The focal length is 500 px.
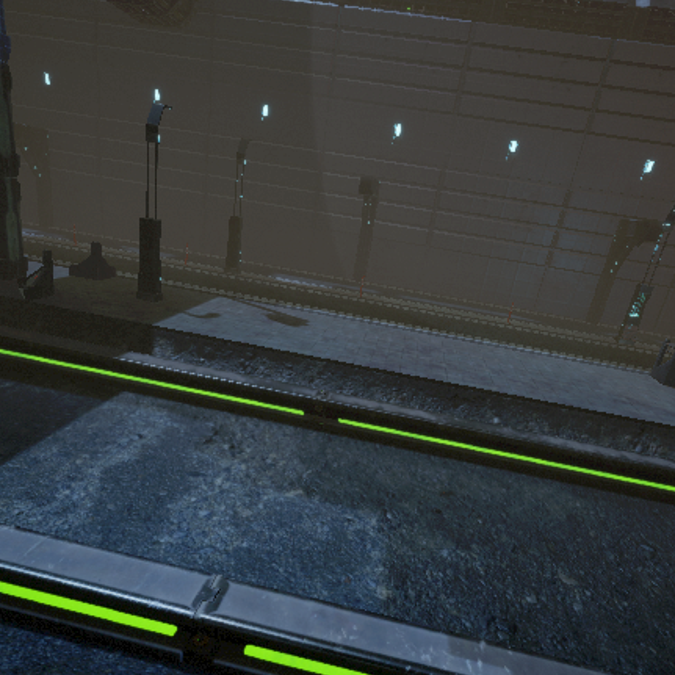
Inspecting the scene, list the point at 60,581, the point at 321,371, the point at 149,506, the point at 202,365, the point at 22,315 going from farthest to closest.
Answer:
1. the point at 22,315
2. the point at 321,371
3. the point at 202,365
4. the point at 149,506
5. the point at 60,581

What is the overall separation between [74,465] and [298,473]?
13.1ft

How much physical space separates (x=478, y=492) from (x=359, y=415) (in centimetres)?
321

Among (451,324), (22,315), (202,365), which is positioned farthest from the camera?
(451,324)

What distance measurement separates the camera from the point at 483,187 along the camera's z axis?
25.4 m

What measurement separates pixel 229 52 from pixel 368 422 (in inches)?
861

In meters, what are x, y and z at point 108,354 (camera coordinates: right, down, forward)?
(-5.53, 0.49, 12.14)

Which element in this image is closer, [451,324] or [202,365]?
[202,365]

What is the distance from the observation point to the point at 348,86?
83.3 feet

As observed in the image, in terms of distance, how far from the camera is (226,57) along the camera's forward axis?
2598 centimetres

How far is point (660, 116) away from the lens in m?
23.6

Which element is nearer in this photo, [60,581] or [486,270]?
[60,581]

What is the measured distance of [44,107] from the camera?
28.4m

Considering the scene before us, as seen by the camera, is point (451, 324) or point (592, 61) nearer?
point (451, 324)

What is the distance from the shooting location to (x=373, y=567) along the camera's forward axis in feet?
23.5

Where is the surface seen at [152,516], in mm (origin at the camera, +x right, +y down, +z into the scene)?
(-2918, 2842, 7598)

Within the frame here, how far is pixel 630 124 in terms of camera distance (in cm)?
2384

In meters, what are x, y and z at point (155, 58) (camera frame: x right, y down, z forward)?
(-8.93, -13.42, 26.52)

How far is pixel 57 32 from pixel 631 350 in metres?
30.9

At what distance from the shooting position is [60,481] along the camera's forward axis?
8.12 m

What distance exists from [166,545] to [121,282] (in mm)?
13373

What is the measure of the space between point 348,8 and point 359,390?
19.9 metres

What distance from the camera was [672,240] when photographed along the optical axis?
24535 mm
